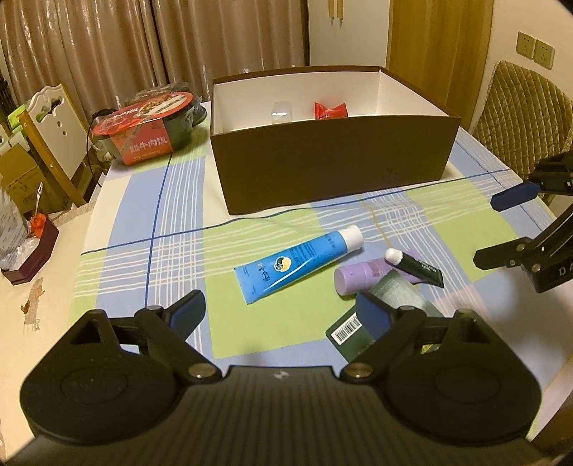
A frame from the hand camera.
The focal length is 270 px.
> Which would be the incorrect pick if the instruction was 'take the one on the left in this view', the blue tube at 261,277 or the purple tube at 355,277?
The purple tube.
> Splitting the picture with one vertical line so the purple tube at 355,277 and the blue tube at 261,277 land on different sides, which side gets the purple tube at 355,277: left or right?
Right.
